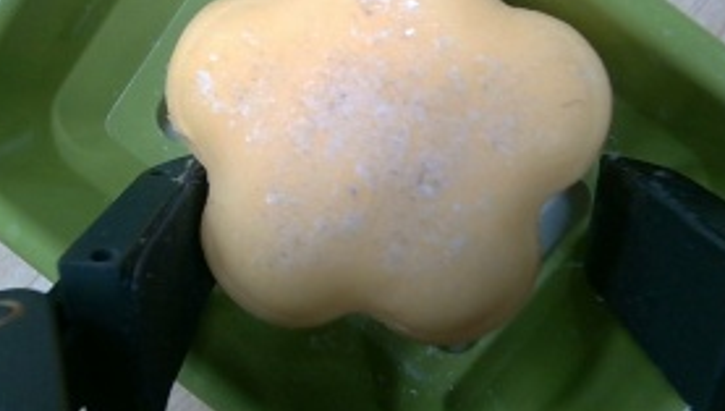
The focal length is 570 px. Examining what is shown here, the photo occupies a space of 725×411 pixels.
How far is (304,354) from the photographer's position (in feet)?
0.364

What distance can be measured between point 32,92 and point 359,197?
0.070 metres

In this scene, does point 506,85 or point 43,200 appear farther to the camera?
point 43,200

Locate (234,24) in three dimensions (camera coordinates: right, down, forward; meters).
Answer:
(-0.017, -0.024, 0.074)

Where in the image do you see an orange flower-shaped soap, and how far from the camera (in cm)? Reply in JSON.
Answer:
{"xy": [393, 116], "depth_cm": 7.0}

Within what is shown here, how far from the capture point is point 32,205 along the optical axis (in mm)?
96

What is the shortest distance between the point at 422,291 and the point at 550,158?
23 millimetres

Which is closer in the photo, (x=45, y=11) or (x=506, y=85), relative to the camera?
(x=506, y=85)

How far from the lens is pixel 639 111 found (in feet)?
0.310

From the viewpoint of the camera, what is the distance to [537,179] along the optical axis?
2.79 inches

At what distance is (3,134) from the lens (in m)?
0.098

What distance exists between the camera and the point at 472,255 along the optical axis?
72 mm

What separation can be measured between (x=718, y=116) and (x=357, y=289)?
62mm

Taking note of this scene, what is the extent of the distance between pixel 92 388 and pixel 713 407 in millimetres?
74

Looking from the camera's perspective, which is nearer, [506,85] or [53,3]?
[506,85]

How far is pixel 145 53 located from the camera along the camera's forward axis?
4.26 inches

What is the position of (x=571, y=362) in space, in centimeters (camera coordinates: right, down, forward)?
(3.9, 2.9, 10.8)

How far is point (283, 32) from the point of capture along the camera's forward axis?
0.072 metres
